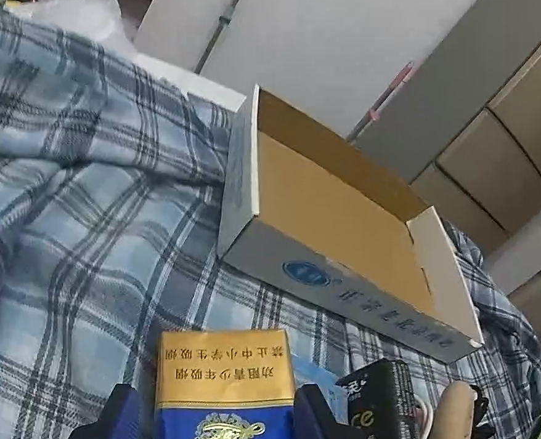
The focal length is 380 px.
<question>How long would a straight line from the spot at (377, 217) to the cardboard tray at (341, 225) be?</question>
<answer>About 8.1 cm.</answer>
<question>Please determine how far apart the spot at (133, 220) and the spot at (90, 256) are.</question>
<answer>Roughly 3.8 cm in a straight line.</answer>
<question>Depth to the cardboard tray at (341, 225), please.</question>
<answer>Its depth is about 32.9 cm.</answer>
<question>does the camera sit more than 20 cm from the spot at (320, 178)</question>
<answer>Yes</answer>
